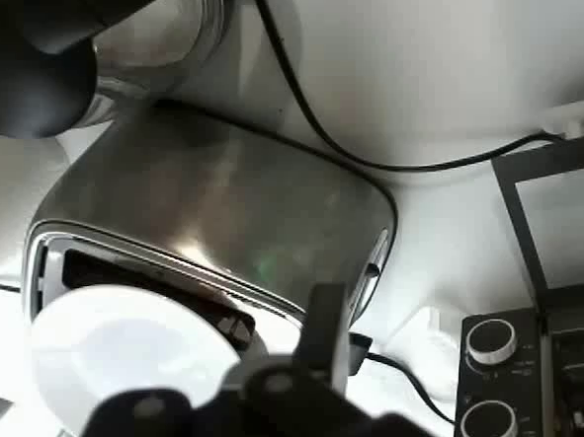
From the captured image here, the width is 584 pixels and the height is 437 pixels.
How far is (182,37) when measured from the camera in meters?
0.54

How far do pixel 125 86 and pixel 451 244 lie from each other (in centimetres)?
29.5

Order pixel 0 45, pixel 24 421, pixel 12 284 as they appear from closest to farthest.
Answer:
pixel 0 45, pixel 12 284, pixel 24 421

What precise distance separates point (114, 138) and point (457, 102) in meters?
0.26

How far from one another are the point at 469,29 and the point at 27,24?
29.5 cm

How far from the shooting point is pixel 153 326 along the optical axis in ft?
1.72

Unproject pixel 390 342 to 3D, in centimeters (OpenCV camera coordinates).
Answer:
(9.8, 12.4, 71.2)

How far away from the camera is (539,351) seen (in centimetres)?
57.6

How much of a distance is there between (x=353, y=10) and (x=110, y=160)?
20.9 centimetres

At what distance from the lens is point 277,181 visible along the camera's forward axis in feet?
1.87

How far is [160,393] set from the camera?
116 millimetres

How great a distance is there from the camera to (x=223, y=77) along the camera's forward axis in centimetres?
59.8

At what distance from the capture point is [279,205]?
551 millimetres

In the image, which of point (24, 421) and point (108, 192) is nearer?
point (108, 192)

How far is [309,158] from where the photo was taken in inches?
23.54

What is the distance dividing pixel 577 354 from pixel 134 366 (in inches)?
13.95

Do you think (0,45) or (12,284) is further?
(12,284)

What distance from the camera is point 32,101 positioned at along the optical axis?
1.537ft

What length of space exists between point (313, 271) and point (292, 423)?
411 millimetres

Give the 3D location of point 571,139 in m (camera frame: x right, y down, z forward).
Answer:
(0.205, -0.059, 0.509)

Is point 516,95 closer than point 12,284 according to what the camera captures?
Yes

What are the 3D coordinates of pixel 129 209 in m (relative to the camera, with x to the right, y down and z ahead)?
(-0.108, -0.006, 0.518)

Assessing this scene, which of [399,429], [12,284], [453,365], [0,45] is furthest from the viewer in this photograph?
[12,284]
